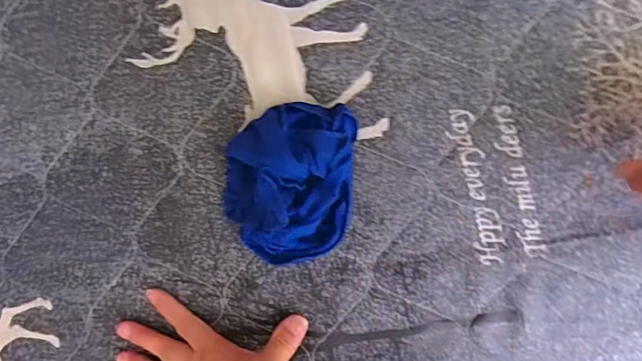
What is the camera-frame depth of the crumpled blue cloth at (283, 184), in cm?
43.0
